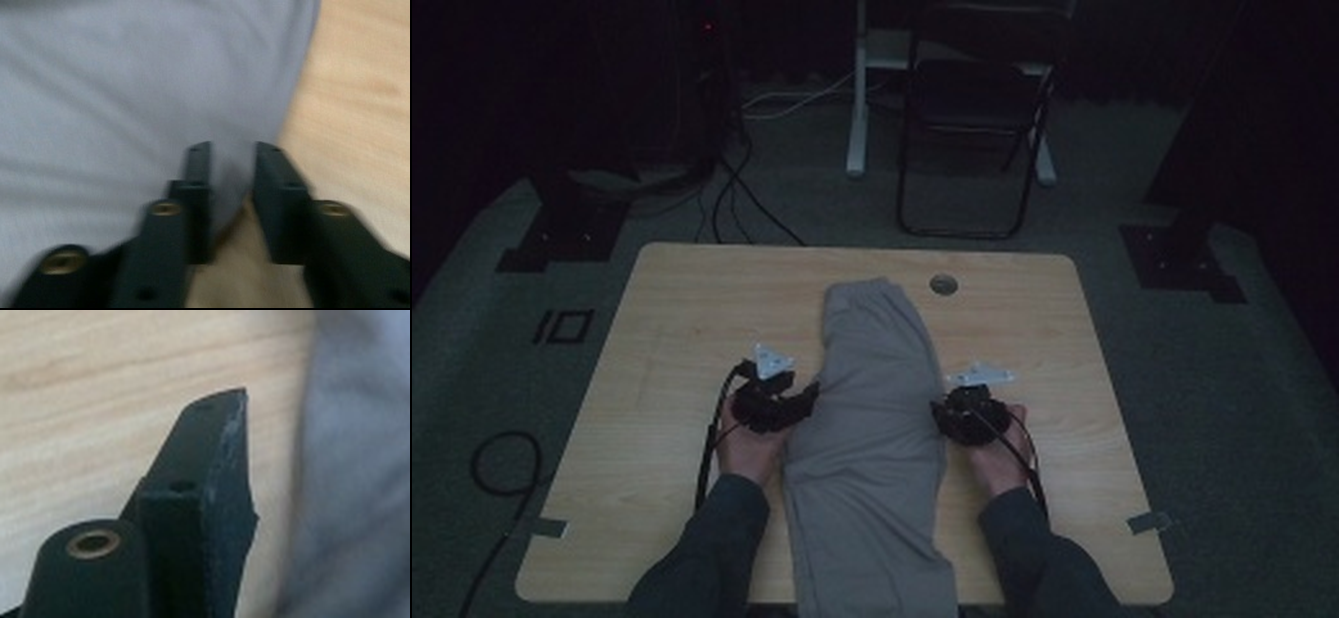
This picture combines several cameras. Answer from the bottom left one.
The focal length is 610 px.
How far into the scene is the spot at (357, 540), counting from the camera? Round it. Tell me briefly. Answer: Looks like 12 centimetres.
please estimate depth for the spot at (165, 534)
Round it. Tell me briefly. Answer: 8 centimetres from the camera.
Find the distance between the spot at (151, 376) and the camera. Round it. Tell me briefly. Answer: Roughly 17 centimetres from the viewpoint.
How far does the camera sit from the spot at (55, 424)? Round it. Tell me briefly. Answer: Its depth is about 16 centimetres.
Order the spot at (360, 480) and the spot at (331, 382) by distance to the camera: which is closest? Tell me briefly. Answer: Looks like the spot at (360, 480).
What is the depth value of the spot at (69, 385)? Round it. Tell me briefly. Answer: About 17 centimetres.
